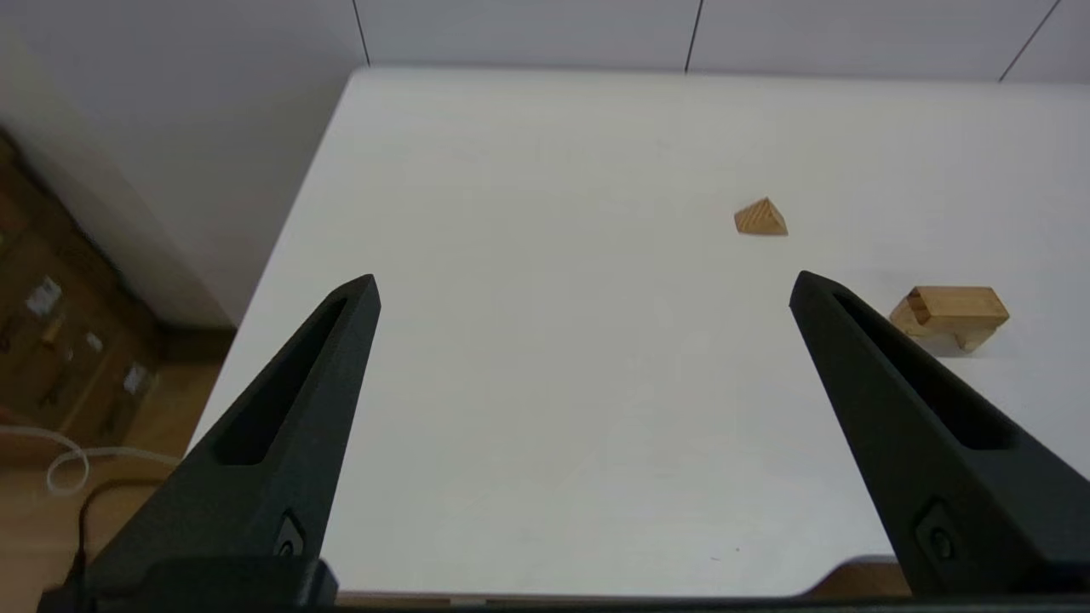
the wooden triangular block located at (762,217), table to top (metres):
0.019
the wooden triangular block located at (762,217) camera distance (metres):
0.504
